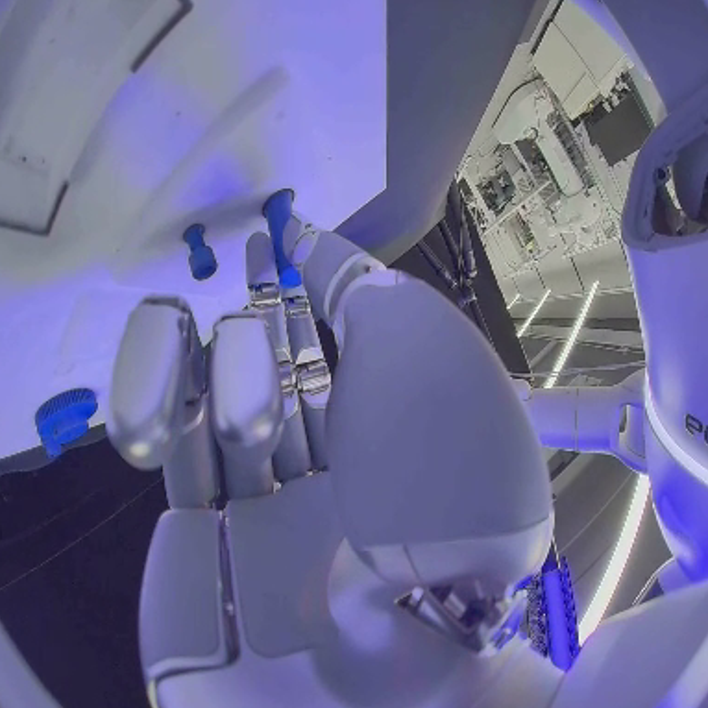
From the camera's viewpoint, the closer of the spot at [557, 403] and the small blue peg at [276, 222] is the small blue peg at [276, 222].
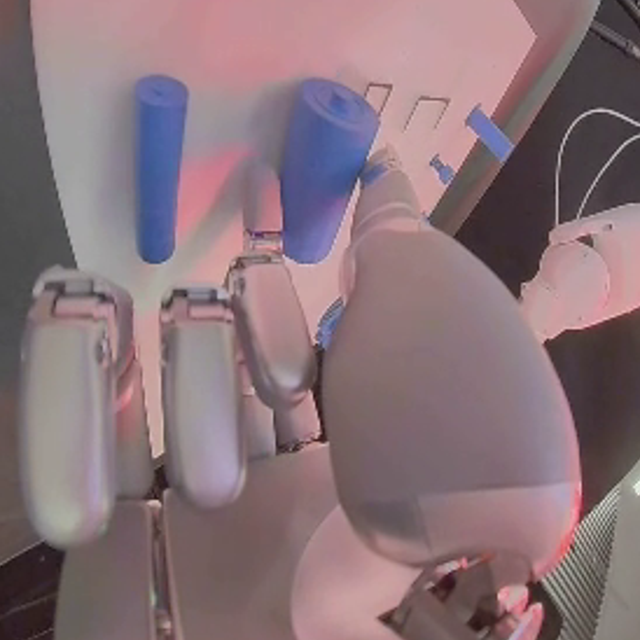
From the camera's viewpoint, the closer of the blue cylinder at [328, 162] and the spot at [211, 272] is the blue cylinder at [328, 162].
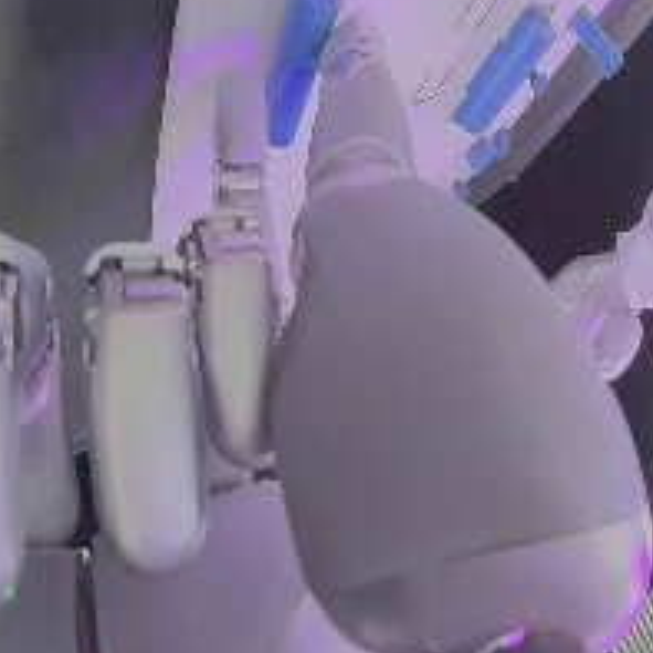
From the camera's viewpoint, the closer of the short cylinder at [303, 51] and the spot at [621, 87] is the short cylinder at [303, 51].
